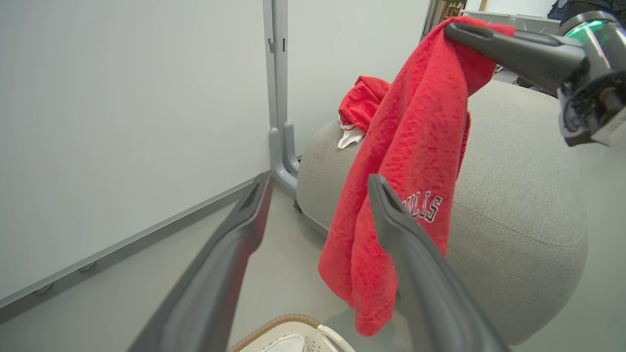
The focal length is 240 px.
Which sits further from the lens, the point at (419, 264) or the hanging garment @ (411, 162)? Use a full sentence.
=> For the hanging garment @ (411, 162) versus the point at (419, 264), the deeper object is the hanging garment @ (411, 162).
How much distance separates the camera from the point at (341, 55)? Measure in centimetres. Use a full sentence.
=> Seen from the camera, the point at (341, 55) lies at a depth of 88.6 cm.
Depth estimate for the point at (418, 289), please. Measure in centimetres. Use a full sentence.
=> The camera is separated from the point at (418, 289) by 6.2 cm.
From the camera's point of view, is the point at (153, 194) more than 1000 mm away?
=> no
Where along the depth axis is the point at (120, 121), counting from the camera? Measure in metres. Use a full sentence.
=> Seen from the camera, the point at (120, 121) lies at a depth of 0.478 m.
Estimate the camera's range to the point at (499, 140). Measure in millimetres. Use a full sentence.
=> Relative to the camera, the point at (499, 140) sits at a depth of 505 mm.
